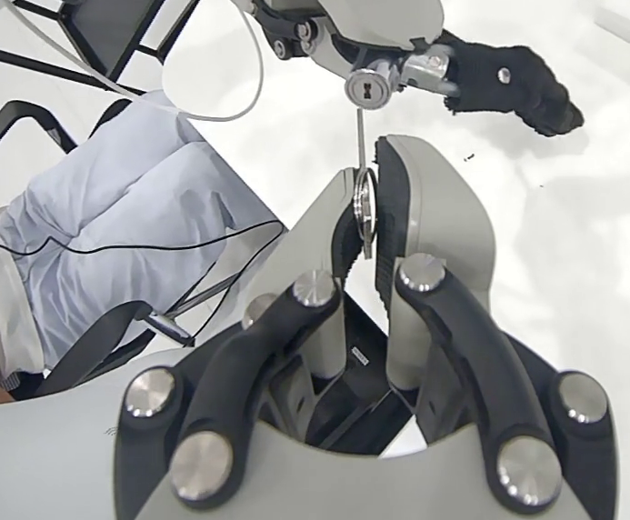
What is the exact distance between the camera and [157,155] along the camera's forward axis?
81.4 cm

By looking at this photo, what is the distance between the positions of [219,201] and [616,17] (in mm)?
643

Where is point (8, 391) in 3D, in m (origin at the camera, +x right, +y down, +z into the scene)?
(-0.548, 0.230, 0.892)

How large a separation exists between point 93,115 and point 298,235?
83.09 inches

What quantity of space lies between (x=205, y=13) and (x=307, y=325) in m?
0.683

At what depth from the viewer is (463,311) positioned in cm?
8.0

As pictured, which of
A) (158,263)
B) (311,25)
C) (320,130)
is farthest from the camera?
(158,263)

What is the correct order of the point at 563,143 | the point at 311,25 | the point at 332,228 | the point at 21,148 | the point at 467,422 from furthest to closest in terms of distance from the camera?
the point at 21,148 → the point at 563,143 → the point at 311,25 → the point at 332,228 → the point at 467,422

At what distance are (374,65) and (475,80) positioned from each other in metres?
0.050

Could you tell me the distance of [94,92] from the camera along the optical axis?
1.882 meters

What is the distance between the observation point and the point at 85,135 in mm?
1920

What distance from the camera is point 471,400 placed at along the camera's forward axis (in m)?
0.071

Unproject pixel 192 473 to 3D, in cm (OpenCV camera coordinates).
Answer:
(-1.6, 2.7, 6.5)

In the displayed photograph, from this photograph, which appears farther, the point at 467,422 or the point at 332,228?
the point at 332,228

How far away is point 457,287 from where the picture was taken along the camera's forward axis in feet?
0.273

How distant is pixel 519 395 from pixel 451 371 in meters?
0.013

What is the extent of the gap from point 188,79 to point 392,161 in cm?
63.3

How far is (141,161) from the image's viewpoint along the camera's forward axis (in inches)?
32.49

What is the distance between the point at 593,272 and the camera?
38.4cm

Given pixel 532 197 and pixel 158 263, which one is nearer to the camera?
pixel 532 197

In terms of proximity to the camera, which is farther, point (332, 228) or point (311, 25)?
point (311, 25)

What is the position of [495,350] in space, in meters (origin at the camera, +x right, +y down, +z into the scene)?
(0.030, 0.016, 0.074)

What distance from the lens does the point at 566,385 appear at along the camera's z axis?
0.072 metres
